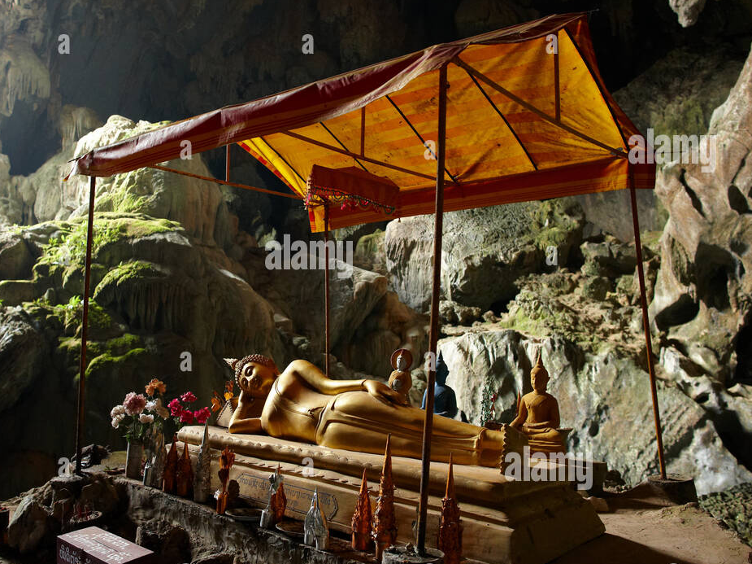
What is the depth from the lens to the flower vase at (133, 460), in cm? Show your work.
Edge pixels: (135, 442), (133, 479)
Real size across the line of sight ≈ 33.1 cm
Size in the image = √((135 − 133)² + (479 − 442)²) = 37 px
Focal length ≈ 600 px
Depth = focal length × real size ÷ size in the image = 600 × 33.1 ÷ 37 = 536.8 cm
